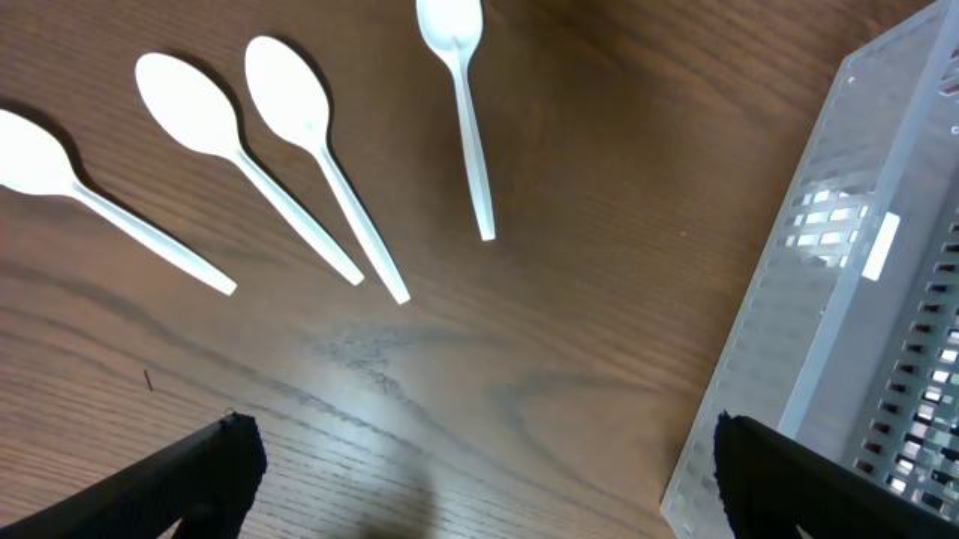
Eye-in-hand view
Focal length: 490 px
Seen from the camera, the white spoon at (288, 92) lies at a depth of 28 centimeters.
Lining up the fingers on the white spoon at (288, 92) means moving them 11 centimeters left and 4 centimeters up.
